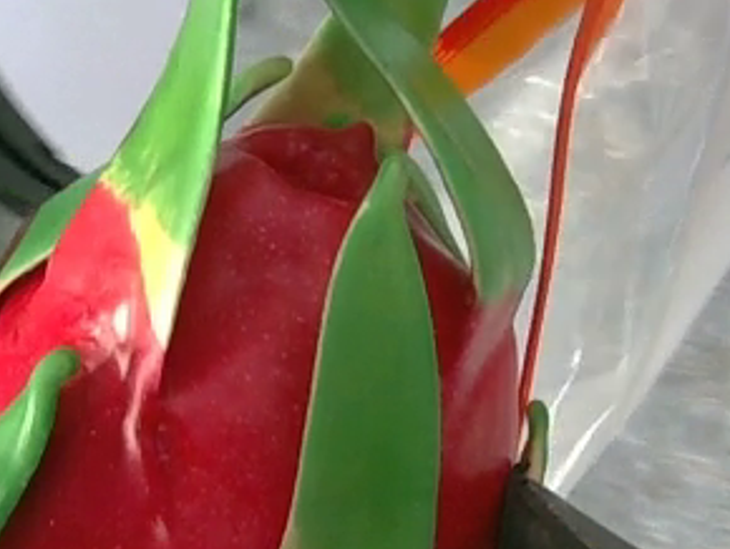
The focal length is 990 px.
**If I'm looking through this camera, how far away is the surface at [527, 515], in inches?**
5 inches

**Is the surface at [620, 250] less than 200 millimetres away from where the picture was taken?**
no

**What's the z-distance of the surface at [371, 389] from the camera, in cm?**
12 centimetres

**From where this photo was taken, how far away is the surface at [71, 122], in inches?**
27 inches

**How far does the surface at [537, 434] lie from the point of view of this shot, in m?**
0.16 metres

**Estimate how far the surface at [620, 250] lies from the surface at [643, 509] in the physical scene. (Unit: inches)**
4 inches

